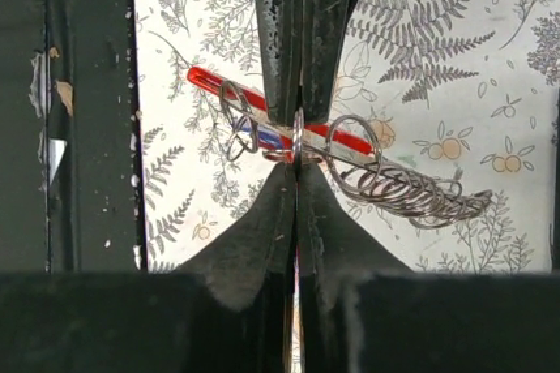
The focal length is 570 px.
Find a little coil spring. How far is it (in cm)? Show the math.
Location: (419, 197)
Endpoints: (223, 113), (488, 206)
Size in the image = sqrt((488 - 223)^2 + (206 - 113)^2) = 281 px
Physical size ≈ 17.1 cm
Distance from the camera = focal length * physical size / size in the image = 570 * 17.1 / 281 = 34.7 cm
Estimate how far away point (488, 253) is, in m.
0.33
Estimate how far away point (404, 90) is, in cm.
35.2
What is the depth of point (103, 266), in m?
0.36
